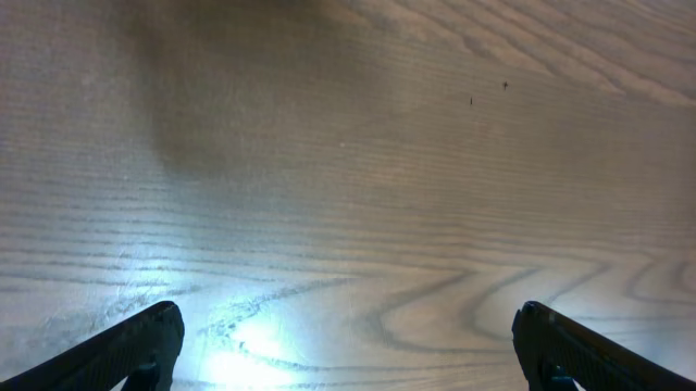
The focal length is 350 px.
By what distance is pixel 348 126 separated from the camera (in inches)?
9.79

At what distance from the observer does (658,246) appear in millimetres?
416

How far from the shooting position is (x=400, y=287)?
285 mm

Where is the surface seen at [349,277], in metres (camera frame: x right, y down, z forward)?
(-0.001, 0.061, 0.266)

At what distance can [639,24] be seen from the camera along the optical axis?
0.350 m

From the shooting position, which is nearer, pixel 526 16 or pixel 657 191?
pixel 526 16

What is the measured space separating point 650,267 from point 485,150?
0.980 feet

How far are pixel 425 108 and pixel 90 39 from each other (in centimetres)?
21.4

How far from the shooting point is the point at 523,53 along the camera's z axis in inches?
11.77

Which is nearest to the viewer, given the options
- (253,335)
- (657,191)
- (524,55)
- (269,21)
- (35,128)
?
(35,128)

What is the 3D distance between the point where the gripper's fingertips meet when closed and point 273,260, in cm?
15.6

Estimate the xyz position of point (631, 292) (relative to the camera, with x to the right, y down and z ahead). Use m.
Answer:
(0.329, 0.113, 0.409)

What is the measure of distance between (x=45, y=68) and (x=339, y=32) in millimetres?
167

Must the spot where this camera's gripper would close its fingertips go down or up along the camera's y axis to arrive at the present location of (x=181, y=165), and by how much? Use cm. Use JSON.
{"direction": "up", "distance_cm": 5.2}

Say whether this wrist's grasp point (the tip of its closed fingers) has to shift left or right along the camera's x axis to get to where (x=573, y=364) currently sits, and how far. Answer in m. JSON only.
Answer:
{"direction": "right", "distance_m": 0.047}

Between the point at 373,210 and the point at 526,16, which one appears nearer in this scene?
the point at 373,210

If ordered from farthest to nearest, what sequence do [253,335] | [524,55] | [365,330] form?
[524,55], [365,330], [253,335]

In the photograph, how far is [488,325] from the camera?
1.078ft

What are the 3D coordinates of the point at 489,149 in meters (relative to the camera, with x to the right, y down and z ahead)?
(0.118, -0.040, 0.299)

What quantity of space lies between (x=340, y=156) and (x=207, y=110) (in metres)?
0.091

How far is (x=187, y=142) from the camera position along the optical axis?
0.694ft

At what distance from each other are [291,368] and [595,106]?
36.5 centimetres

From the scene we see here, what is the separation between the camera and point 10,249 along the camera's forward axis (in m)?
0.186

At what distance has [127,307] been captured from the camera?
21.2 cm

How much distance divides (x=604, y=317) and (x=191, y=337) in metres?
0.427

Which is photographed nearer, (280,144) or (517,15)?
(280,144)

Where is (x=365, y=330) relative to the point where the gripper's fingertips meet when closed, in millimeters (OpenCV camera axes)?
(13, 72, 183)
